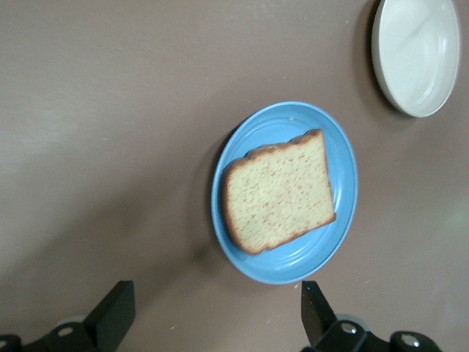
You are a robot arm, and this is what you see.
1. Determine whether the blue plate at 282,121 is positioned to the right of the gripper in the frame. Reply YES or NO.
YES
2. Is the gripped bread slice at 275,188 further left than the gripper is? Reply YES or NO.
NO
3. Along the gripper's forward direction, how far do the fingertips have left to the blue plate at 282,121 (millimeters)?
around 161 millimeters
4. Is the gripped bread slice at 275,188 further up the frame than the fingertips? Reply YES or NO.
YES
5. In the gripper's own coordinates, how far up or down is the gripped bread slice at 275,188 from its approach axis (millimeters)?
up 39 millimeters
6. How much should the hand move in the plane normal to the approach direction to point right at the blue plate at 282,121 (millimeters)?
right 61 millimeters / up 113 millimeters
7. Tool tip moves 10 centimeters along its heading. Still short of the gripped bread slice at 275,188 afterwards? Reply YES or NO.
YES
